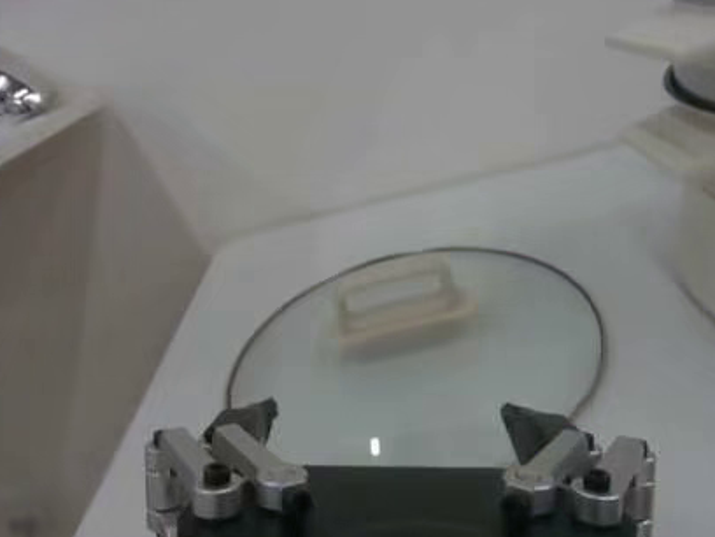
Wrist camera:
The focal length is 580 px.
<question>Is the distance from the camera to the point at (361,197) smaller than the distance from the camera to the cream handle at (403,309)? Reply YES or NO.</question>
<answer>NO</answer>
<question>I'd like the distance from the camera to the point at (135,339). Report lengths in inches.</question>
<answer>Approximately 32.6 inches.</answer>
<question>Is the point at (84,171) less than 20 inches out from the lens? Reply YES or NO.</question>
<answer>NO</answer>
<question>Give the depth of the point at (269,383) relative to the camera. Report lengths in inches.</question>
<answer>Maybe 17.7 inches.</answer>
